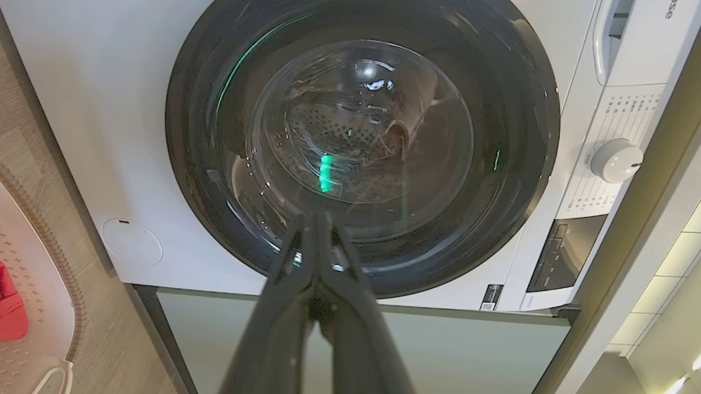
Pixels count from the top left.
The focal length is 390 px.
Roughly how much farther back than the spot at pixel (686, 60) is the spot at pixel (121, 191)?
About 168 mm
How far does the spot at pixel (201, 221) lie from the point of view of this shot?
About 547 mm
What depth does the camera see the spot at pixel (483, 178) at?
About 510 mm
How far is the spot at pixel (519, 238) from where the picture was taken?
About 578 mm
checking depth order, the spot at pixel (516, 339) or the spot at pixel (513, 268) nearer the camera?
The spot at pixel (513, 268)
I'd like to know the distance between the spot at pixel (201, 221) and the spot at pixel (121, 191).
About 155 mm
